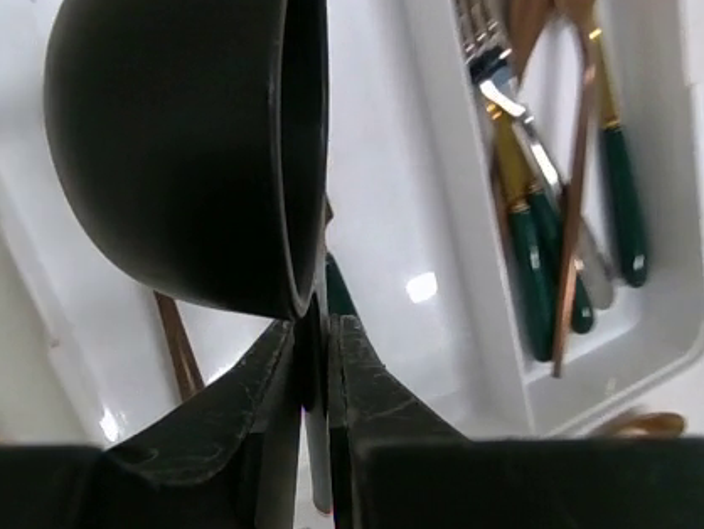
Out of point (x=142, y=290) and the black spoon @ (x=191, y=95), which one is the farther away? Reply in plain English.
That would be point (x=142, y=290).

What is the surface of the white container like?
It is smooth and glossy, with bright spots of reflected light.

Now find how far point (x=86, y=32) is from the black spoon @ (x=191, y=95). Reply in plain English.
Best guess: 20 mm.

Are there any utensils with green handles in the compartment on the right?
Yes, there are utensils with green handles in the right compartment.

Point (x=162, y=430) and the tray @ (x=689, y=332): which is further from the camera? Reply in plain English.
The tray @ (x=689, y=332) is more distant.

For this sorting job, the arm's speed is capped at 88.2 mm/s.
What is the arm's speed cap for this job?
88.2 mm/s

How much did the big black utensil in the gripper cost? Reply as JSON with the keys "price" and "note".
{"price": null, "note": "The price can't be told from the photo."}

depth check: point (x=280, y=502) vs point (x=455, y=378), which is farther
Reply in plain English.
Point (x=455, y=378), by depth.

